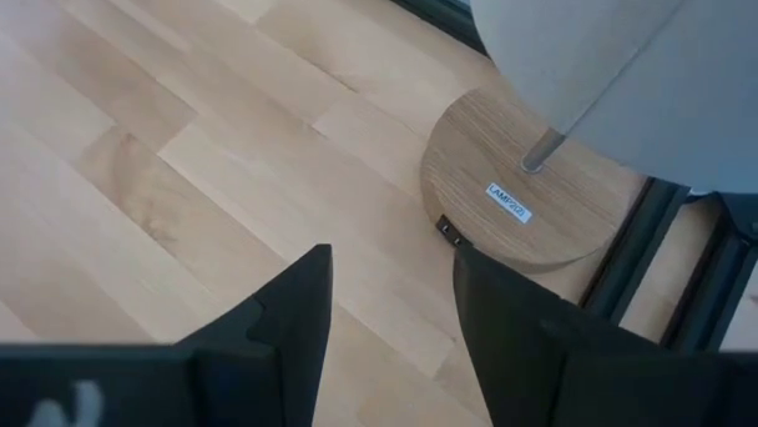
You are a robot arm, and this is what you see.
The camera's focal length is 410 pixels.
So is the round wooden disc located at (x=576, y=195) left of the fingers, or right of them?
Right.

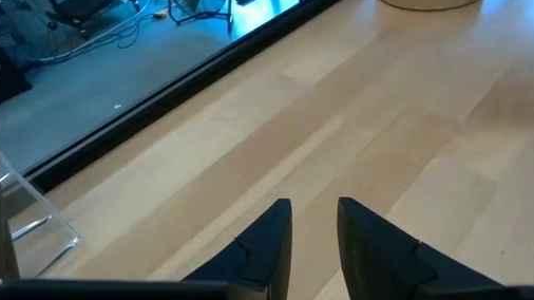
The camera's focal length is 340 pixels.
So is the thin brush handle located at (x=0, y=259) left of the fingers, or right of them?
Left.

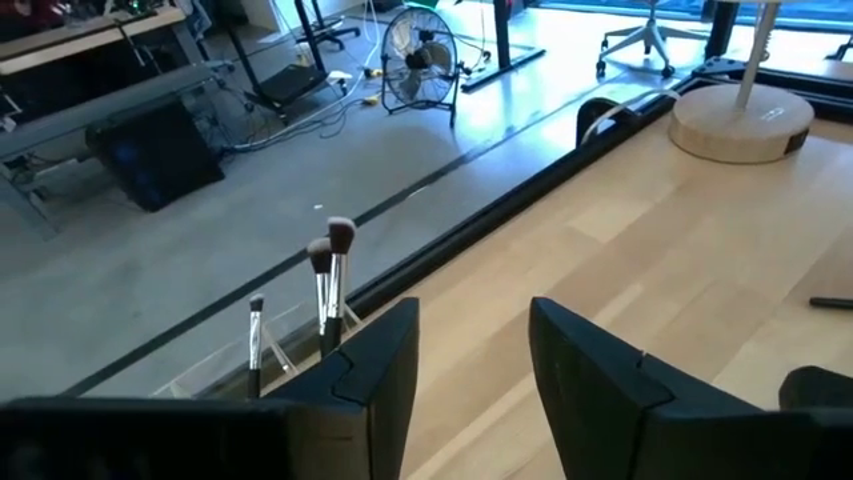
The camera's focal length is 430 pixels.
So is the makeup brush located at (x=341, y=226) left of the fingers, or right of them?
Left.

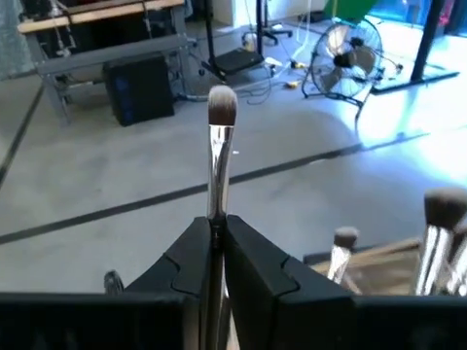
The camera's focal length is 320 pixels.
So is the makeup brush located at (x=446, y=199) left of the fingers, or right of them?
Right.

